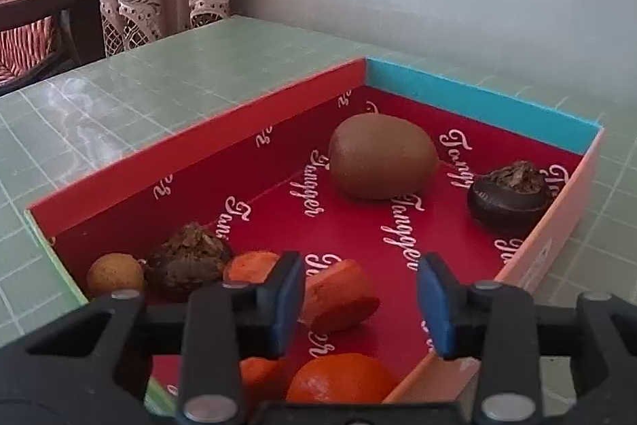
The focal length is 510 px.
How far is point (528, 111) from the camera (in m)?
0.273
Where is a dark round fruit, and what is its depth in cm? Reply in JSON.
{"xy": [511, 196], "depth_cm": 24.8}
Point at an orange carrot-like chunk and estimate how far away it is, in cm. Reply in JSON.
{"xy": [343, 296], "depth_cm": 19.3}
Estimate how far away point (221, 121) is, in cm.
25.7
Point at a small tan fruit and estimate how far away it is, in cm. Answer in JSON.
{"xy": [115, 274], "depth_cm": 19.7}
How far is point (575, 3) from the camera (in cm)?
42.2
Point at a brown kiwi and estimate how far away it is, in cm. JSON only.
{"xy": [384, 156], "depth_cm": 26.8}
